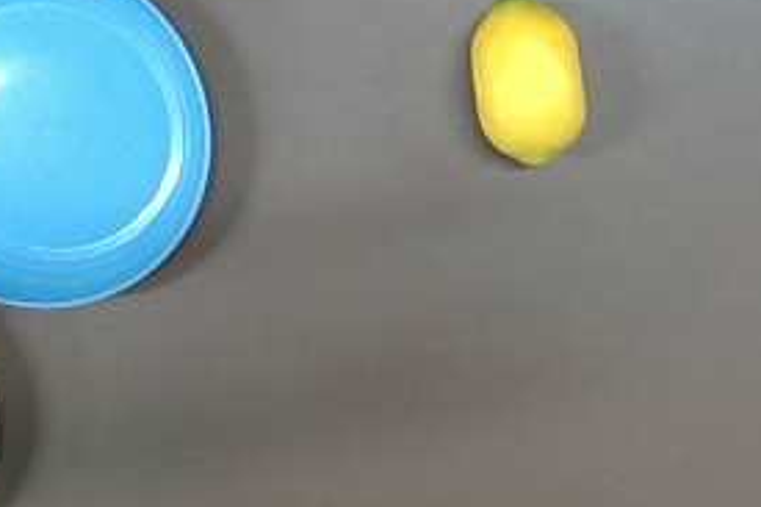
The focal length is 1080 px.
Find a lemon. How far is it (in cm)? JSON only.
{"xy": [527, 76], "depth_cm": 54.8}
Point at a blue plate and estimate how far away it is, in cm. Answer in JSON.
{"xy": [29, 117], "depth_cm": 59.9}
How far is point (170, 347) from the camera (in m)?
0.637
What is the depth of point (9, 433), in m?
0.648
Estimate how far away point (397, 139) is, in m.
0.613
